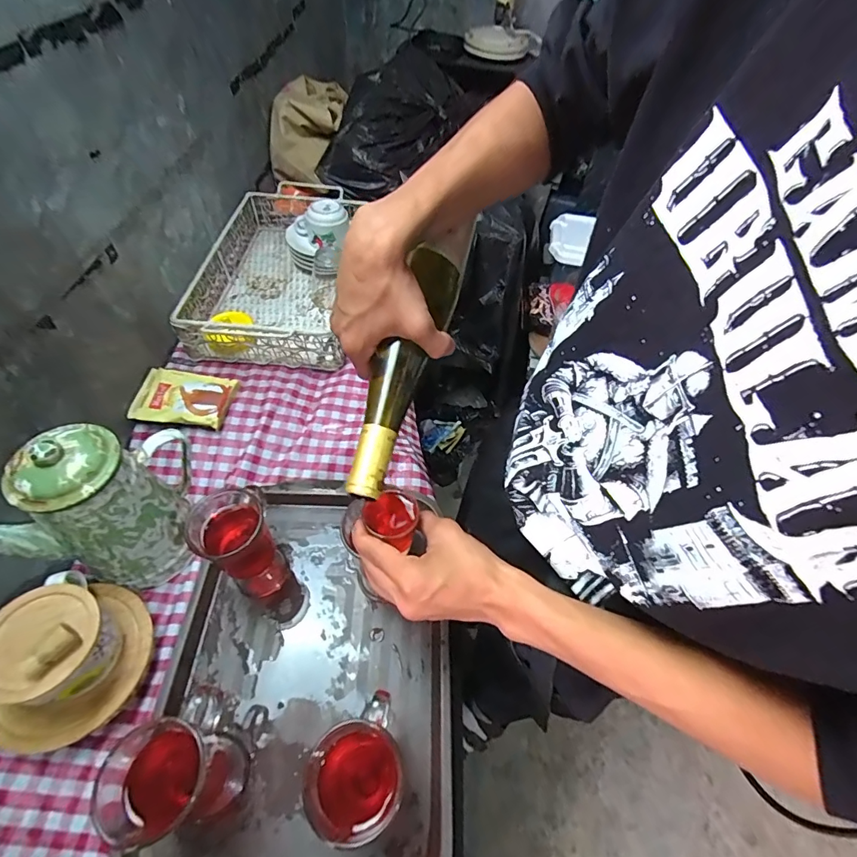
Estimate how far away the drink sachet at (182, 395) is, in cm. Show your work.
Opposite edges: (136, 393), (230, 405)
Physical span: about 13.7 cm
Apparent span = sqrt((230 - 136)^2 + (405 - 393)^2) = 95 px
Focal length: about 440 px
Distance = focal length * physical span / apparent span = 440 * 13.7 / 95 = 63.5 cm
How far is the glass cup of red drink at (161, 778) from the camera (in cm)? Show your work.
Opposite edges: (92, 821), (247, 743)
Physical span: about 15.6 cm
Apparent span = sqrt((247 - 92)^2 + (821 - 743)^2) = 174 px
Distance = focal length * physical span / apparent span = 440 * 15.6 / 174 = 39.4 cm
